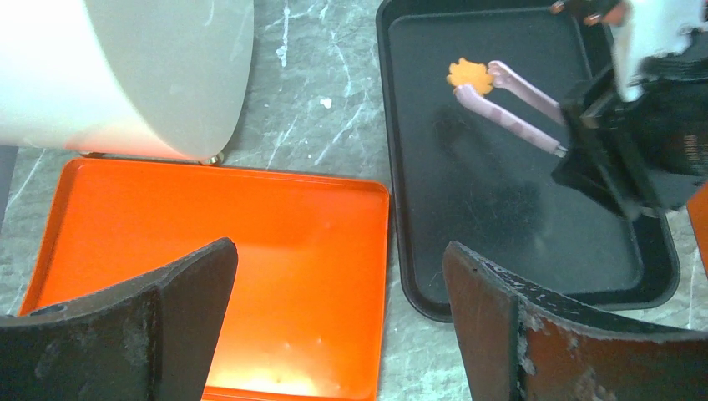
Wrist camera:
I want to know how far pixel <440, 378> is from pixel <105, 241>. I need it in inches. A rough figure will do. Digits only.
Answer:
13
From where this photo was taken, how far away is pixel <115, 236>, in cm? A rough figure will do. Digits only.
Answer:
35
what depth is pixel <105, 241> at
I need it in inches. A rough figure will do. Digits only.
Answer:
14
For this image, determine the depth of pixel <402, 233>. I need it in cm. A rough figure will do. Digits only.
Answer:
33
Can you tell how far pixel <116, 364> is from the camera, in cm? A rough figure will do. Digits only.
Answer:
7
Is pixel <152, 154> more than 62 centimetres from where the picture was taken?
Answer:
no
